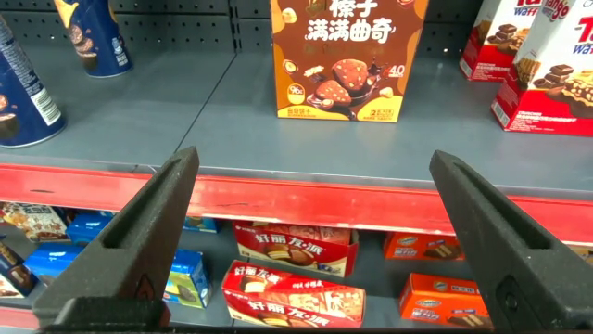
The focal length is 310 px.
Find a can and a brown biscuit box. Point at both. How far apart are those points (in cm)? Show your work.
Can: at (87, 15), depth ≈ 37.5 cm
Brown biscuit box: at (345, 40), depth ≈ 27.6 cm
Gap in the image plane ≈ 31.5 cm
Depth gap = 37.5 - 27.6 = 9.9 cm
Total distance = √(gap in the image plane² + depth gap²) = √(31.5² + 9.9²) = 33.0 cm
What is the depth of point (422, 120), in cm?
34.7
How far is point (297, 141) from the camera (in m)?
0.315
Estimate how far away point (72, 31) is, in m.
0.384
